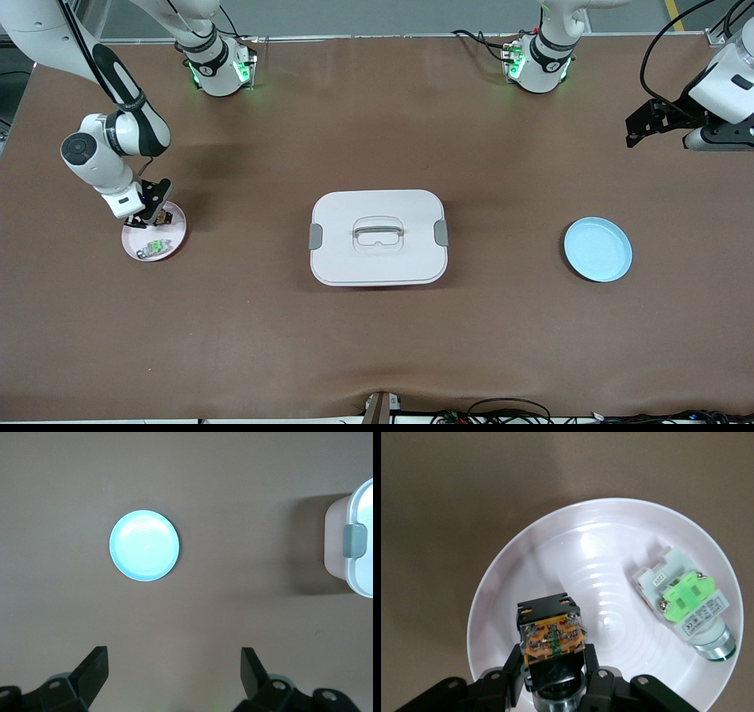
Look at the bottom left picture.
The white lidded box located at [355, 543] is the target. How far do I shift sideways and vertically to align in centimetres?
33.0 to the right / 9.9 up
What is the forward (approach-axis) distance from the jaw tips to the white lidded box located at [355, 543] in centimetres? Just the number.
27.5
